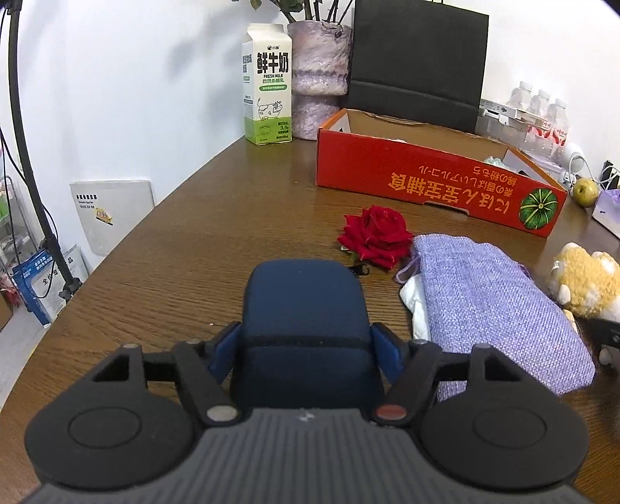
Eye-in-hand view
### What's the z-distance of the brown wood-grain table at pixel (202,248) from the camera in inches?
9.3 inches

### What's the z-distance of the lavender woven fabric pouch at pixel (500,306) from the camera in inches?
5.6 inches

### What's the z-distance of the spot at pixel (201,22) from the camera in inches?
18.9 inches

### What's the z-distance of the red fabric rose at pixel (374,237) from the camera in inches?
8.4 inches

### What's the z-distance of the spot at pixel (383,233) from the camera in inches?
8.4 inches

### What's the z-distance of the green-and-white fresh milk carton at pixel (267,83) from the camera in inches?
16.9 inches

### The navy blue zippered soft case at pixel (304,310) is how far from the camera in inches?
5.6 inches

